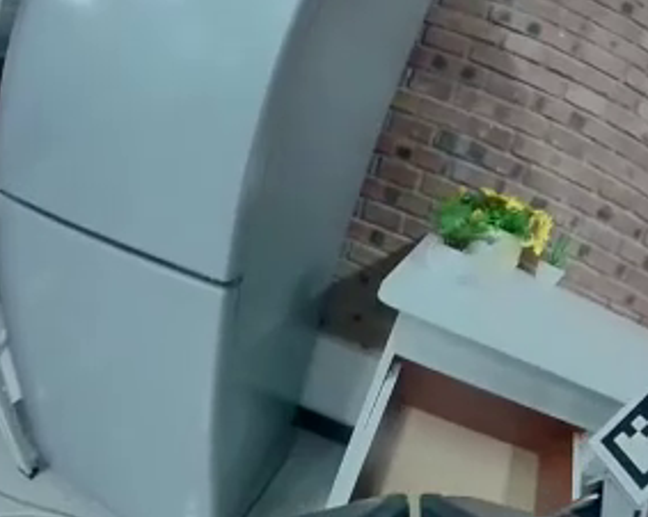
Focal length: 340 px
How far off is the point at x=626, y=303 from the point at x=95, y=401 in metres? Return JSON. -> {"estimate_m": 1.215}
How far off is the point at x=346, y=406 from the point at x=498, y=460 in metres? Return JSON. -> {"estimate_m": 0.669}
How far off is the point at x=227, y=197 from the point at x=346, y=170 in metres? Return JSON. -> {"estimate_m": 0.372}
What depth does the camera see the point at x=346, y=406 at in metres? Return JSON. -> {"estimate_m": 1.035}
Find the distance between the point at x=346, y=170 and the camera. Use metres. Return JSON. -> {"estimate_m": 0.683}
